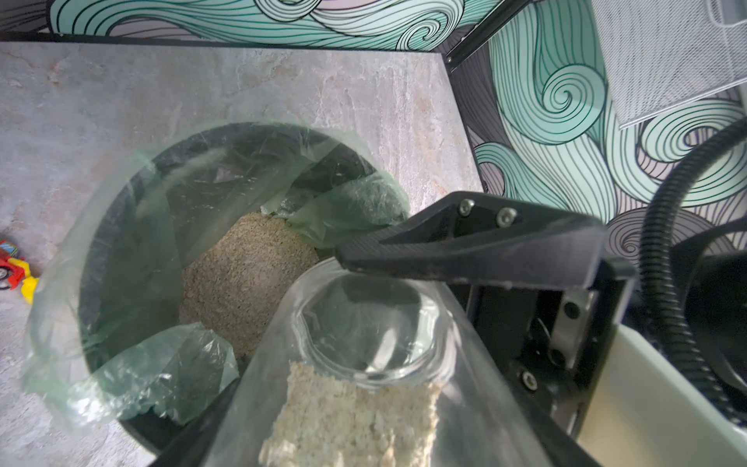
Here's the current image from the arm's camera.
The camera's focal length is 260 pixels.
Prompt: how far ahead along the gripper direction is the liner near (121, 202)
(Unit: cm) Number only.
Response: 5.7

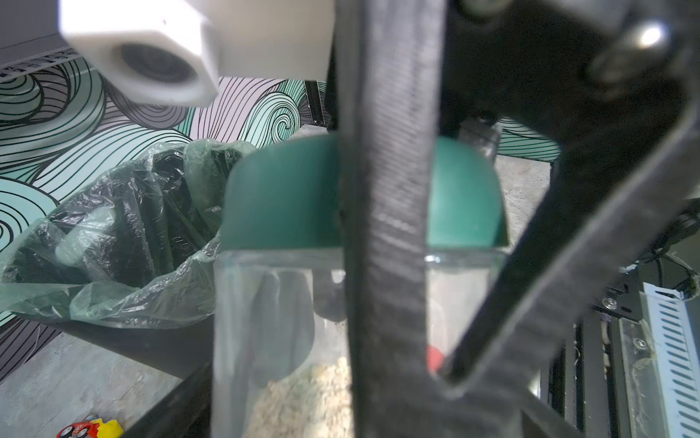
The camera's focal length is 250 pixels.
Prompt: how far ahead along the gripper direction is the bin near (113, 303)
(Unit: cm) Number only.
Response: 4.9

